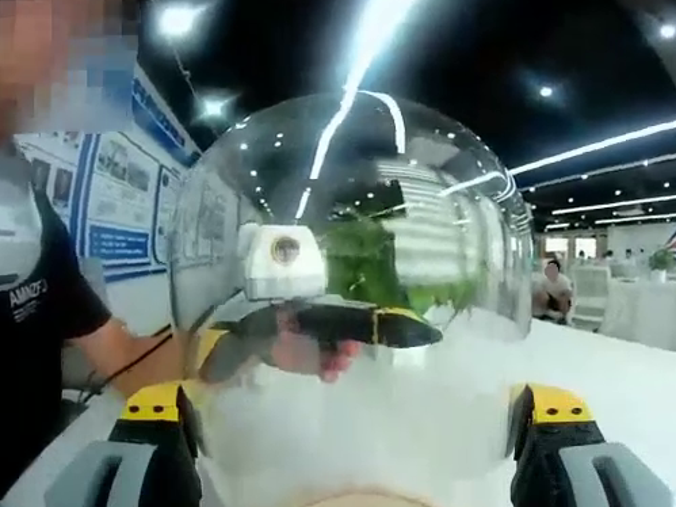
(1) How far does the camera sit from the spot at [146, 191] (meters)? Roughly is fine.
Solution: Roughly 2.4 m.
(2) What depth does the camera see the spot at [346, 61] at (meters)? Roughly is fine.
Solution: Depth: 2.3 m.
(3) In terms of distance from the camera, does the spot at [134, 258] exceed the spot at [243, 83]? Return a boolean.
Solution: false
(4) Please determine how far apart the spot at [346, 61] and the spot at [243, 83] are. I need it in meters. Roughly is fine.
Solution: Approximately 1.2 m.
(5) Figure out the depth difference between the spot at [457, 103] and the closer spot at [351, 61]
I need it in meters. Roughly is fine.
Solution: The gap is 0.4 m.
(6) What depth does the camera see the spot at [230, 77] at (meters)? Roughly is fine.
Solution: The camera is 2.6 m from the spot at [230, 77].
